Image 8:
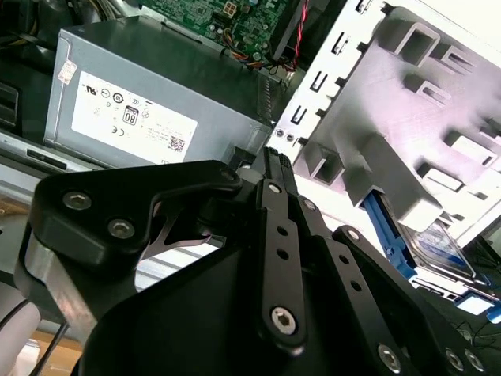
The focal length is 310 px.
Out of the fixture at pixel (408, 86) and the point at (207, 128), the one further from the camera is the fixture at pixel (408, 86).
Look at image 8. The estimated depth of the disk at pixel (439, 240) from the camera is 33.4 centimetres.
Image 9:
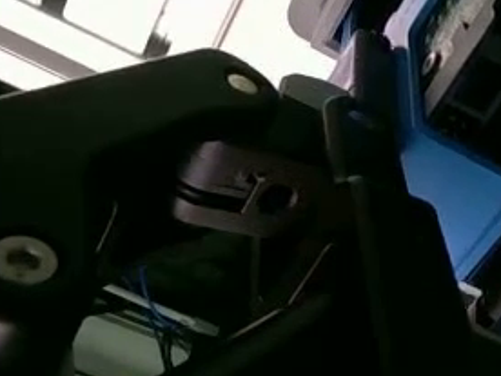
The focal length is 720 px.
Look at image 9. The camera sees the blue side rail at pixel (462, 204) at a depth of 12.2 centimetres.
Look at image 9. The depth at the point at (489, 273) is 12.8 centimetres.
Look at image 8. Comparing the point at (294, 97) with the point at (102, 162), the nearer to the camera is the point at (294, 97).
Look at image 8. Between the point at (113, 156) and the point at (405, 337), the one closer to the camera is the point at (405, 337).
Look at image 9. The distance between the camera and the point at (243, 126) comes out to 10.8 centimetres.
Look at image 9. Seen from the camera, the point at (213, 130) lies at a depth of 10.4 centimetres.
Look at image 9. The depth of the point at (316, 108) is 12.4 centimetres.
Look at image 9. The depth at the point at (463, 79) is 11.7 centimetres.
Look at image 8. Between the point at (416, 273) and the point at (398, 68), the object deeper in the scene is the point at (398, 68).
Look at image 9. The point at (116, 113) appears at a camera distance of 9.8 centimetres.
